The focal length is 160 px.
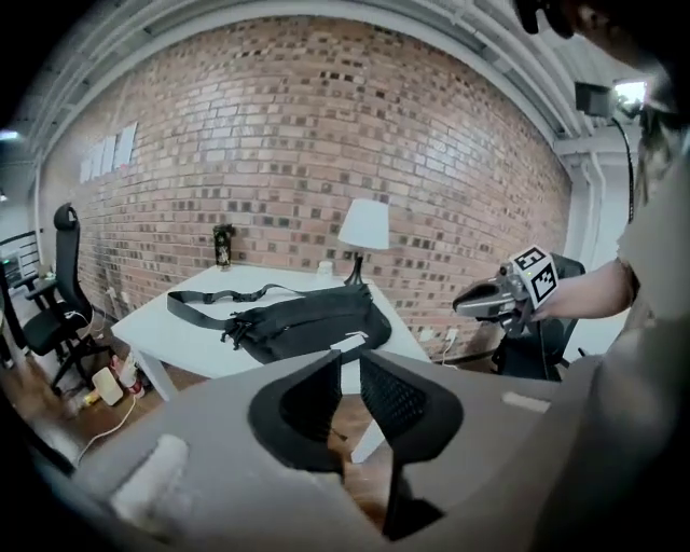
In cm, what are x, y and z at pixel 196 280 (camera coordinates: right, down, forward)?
(-58.1, 2.8, 50.1)

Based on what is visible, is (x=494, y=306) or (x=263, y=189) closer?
(x=494, y=306)

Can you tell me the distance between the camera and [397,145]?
648mm

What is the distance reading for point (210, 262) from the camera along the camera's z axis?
713 millimetres

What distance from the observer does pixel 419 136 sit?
639 millimetres

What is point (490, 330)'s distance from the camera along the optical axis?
116.9 centimetres

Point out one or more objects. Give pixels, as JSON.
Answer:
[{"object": "office chair", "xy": [50, 290]}]

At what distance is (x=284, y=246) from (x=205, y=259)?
1.491 feet

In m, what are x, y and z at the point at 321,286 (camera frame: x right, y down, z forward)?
(-0.102, 0.053, 0.673)

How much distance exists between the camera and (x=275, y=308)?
37.7 centimetres

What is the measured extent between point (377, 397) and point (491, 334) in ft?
6.005

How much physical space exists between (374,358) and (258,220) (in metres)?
0.793

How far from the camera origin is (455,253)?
875mm

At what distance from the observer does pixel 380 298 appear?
63.3 cm

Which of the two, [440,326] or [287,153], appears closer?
[287,153]

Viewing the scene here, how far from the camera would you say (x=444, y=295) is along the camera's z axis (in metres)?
0.960

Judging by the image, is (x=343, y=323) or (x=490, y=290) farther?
(x=343, y=323)

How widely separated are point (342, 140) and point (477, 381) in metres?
0.867
